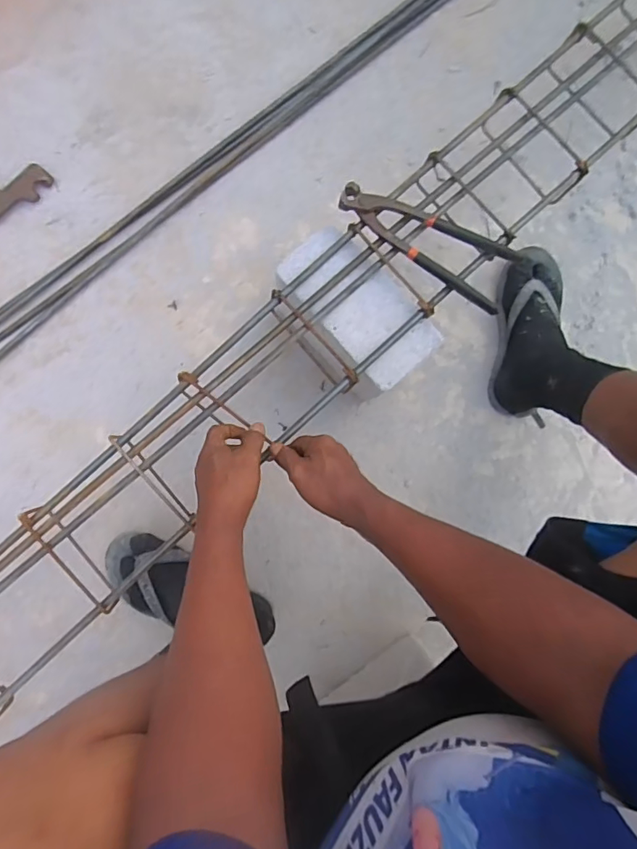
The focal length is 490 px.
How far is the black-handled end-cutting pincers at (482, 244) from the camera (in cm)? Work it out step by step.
Opposite edges: (346, 184), (513, 259)
Physical size ≈ 21.8 cm
Size in pixels = √((513 − 346)² + (259 − 184)²) = 183 px
Distance from the camera = focal length × physical size / size in pixels = 490 × 21.8 / 183 = 58.4 cm
